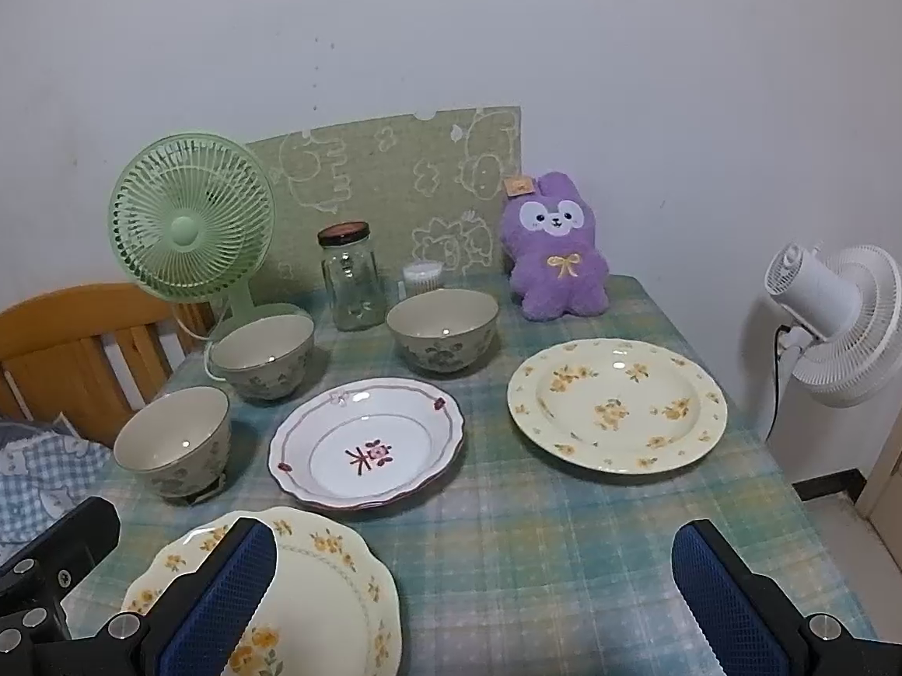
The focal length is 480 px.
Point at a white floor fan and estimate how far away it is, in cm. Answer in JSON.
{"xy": [854, 304], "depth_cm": 56.6}
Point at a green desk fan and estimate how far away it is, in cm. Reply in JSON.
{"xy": [193, 203], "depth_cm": 44.3}
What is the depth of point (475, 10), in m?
0.527
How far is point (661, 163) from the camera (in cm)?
65.6
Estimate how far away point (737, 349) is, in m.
0.845
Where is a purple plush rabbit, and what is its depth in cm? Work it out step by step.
Pixel: (560, 273)
Edge pixels: (511, 256), (595, 239)
Size in the image = sqrt((595 - 511)^2 + (256 - 239)^2) = 86 px
Real size: about 11.8 cm
Distance = focal length * real size / size in the image = 480 * 11.8 / 86 = 65.9 cm
